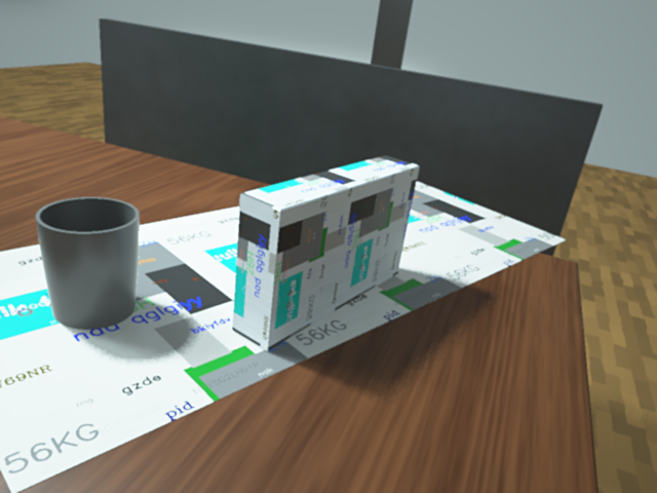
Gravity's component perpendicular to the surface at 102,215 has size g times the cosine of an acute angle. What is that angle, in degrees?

88°

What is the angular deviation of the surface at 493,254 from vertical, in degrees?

90°

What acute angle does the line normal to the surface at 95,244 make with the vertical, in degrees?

89°

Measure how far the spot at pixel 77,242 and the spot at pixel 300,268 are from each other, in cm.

12 centimeters

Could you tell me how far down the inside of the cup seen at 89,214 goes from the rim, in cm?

6 centimeters

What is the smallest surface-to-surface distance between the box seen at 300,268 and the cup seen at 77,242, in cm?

6 centimeters

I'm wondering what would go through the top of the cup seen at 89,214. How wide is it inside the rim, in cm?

5 centimeters

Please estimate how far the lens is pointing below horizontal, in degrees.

25°

